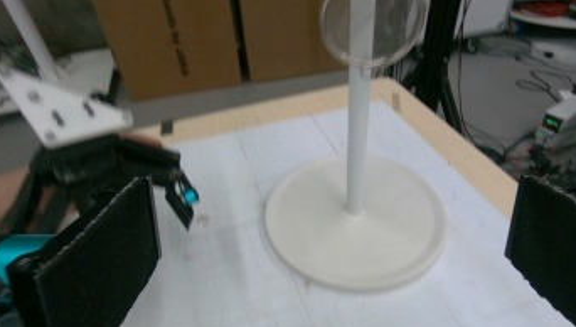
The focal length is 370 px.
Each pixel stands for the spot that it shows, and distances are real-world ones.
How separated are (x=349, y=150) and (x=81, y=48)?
2.557 meters

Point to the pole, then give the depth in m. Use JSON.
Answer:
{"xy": [354, 130], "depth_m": 0.345}

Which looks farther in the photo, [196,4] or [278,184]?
[196,4]

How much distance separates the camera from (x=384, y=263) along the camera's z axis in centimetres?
36.7

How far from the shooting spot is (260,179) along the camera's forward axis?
49.9 cm

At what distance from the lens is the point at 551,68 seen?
2022 mm

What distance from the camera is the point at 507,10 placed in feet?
7.382

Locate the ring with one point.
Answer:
(373, 17)

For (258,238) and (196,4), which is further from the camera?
(196,4)

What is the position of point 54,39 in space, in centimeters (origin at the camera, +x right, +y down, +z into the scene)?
(-145.9, -77.4, 231.3)

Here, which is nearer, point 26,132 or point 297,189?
point 297,189

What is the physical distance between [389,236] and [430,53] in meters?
1.170

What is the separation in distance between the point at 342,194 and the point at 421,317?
0.167m

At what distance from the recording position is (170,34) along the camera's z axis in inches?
69.97

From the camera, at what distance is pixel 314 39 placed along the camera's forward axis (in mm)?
1967

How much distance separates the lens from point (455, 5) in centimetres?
127.7

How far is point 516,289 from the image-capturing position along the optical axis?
0.343 metres

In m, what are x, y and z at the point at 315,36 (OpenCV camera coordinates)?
(0.148, -0.675, 1.960)

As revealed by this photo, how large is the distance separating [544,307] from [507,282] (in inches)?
1.38
